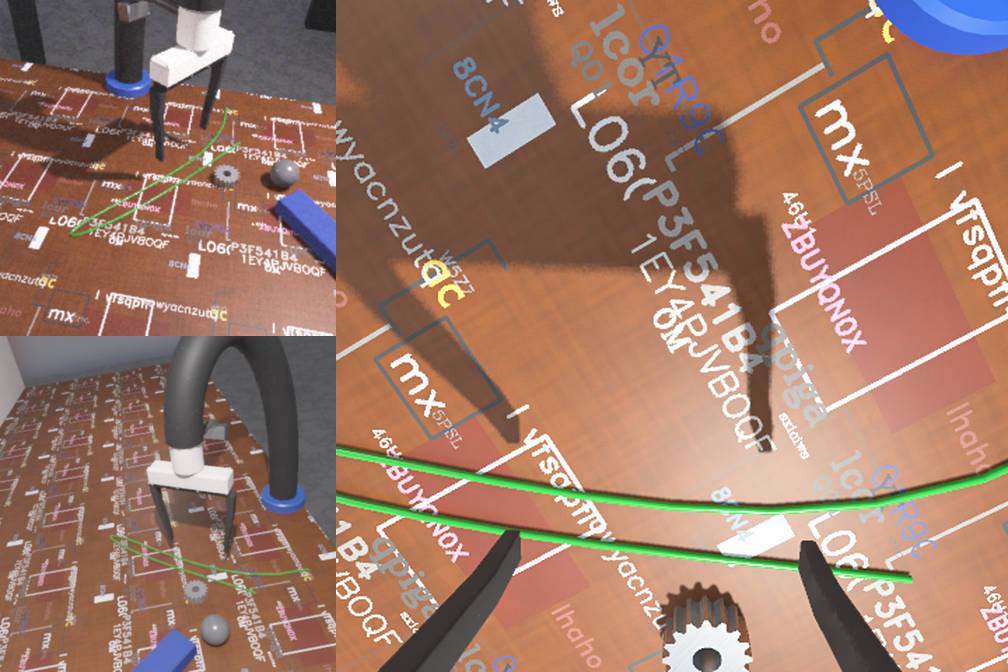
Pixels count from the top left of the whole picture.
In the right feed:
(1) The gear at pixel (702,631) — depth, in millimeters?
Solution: 209 millimeters.
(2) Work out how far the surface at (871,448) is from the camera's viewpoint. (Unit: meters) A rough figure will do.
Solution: 0.21 meters.
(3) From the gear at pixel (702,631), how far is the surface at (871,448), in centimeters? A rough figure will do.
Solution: 11 centimeters.
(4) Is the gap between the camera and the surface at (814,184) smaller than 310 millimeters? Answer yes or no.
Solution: Yes.
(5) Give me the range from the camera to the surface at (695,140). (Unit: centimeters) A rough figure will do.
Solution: 19 centimeters.
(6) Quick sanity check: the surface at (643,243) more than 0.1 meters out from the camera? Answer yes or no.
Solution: Yes.
